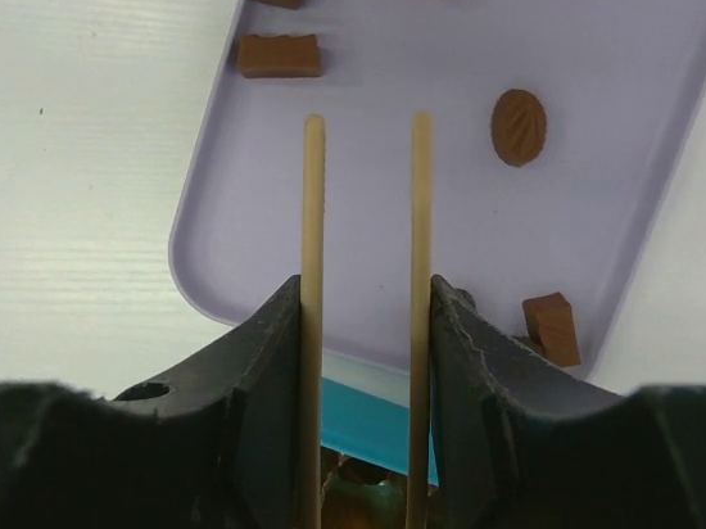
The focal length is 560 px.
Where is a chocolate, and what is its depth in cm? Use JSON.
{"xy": [520, 118], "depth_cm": 25.8}
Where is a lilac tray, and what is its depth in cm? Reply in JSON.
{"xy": [584, 16], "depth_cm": 26.7}
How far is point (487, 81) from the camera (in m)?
0.269
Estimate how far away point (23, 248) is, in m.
0.268
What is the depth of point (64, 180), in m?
0.265
